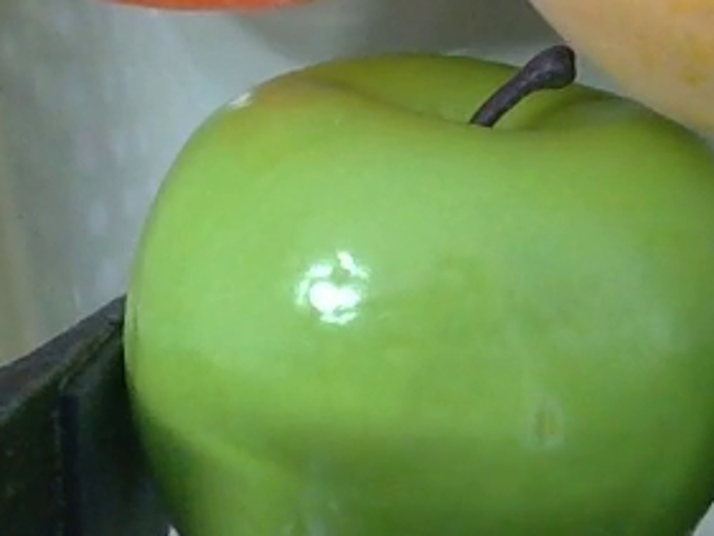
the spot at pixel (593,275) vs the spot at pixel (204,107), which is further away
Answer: the spot at pixel (204,107)
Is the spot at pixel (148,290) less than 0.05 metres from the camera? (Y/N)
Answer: N
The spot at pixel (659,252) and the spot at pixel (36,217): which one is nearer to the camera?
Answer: the spot at pixel (659,252)
